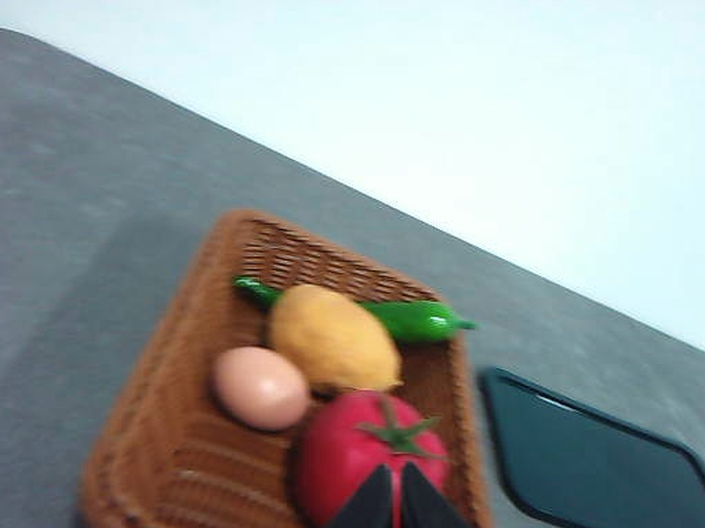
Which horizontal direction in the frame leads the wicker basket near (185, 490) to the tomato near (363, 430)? Right
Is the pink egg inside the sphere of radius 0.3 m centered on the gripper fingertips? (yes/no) Yes
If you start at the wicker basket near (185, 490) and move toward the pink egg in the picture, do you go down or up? Up
